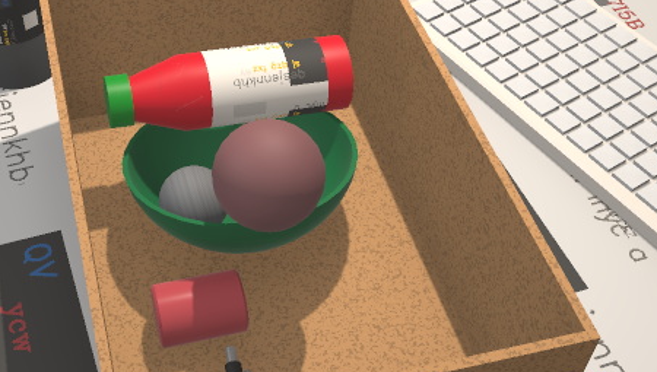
From this vantage point, how far off is the keyboard at pixel <638, 129>? (in cm) Round it. Answer in JSON.

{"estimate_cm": 64}

Camera-to-bottle at pixel <234, 85> range? (in cm) Round it. Answer in JSON.

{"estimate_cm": 54}

What distance is the spot at <298, 148> from the camera at? (in cm) Round it. Answer in JSON.

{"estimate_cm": 47}

What's the camera depth reading for the spot at <123, 347>? (in cm) Round it. Answer in JSON.

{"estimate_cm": 52}

Quick one: depth of the spot at <194, 148>? (in cm) Round it. Answer in JSON.

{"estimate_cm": 60}

Give me the range from the camera to the spot at <514, 94>. (in cm) Round it. Answer in JSON.

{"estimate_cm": 66}

Distance of the spot at <243, 301> from camera < 20 centimetres? Answer in JSON.

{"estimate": false}

What's the camera depth reading for the spot at <504, 257>? (in cm) Round it. Answer in JSON.

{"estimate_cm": 47}

